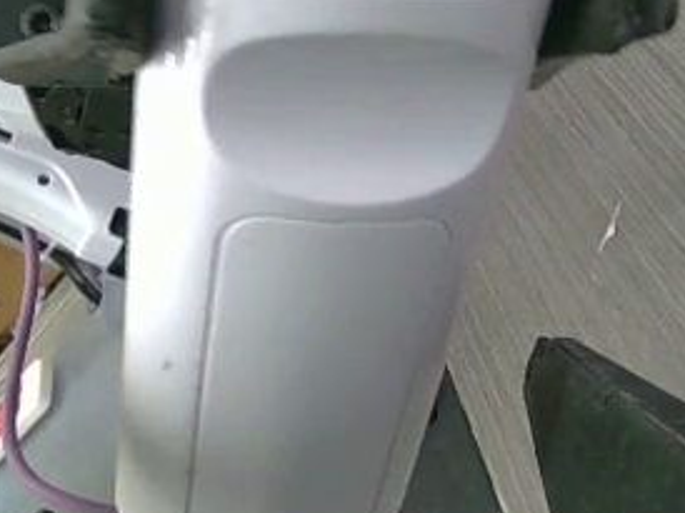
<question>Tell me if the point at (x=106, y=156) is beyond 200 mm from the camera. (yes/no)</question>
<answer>yes</answer>
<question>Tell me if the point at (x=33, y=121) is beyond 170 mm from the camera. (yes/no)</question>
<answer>yes</answer>
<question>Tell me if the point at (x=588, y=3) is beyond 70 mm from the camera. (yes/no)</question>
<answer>yes</answer>
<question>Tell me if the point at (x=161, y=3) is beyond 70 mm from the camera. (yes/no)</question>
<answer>yes</answer>
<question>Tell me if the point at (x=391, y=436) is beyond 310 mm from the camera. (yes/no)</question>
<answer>no</answer>
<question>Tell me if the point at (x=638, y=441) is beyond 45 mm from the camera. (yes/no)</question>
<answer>yes</answer>
